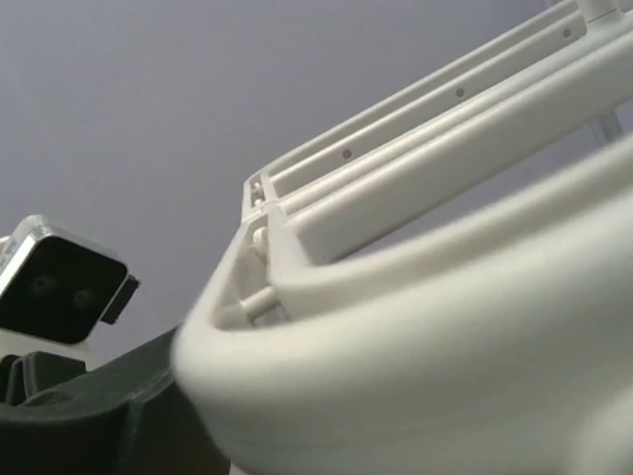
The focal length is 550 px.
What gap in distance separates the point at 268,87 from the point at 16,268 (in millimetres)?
388

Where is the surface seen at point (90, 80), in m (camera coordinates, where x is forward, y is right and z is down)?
(0.593, -0.243, -0.169)

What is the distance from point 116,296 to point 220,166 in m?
0.36

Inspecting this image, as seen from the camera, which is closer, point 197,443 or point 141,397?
point 141,397

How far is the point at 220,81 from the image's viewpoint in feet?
1.84

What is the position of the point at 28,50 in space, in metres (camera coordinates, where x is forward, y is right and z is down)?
(0.600, -0.312, -0.203)

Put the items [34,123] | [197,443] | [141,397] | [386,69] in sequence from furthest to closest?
[34,123], [386,69], [197,443], [141,397]

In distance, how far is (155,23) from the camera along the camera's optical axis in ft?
1.84

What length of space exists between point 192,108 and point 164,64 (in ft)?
0.17

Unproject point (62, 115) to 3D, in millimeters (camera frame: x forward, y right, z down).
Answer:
(612, -280, -135)

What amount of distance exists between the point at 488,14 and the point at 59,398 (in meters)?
0.51

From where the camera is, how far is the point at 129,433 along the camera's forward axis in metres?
0.06

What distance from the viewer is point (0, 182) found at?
0.66 meters

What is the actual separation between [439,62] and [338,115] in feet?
0.36

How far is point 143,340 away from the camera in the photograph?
2.236 feet

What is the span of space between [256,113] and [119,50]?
16.0 cm

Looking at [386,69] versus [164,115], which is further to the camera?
[164,115]

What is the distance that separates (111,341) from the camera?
69.5 centimetres

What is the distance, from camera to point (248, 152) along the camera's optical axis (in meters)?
0.58

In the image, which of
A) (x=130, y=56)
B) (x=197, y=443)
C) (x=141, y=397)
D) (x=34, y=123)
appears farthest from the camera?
(x=34, y=123)

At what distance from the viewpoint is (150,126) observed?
1.945ft

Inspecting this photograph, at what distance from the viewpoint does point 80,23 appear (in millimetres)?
578

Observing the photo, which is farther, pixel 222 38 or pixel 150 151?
pixel 150 151
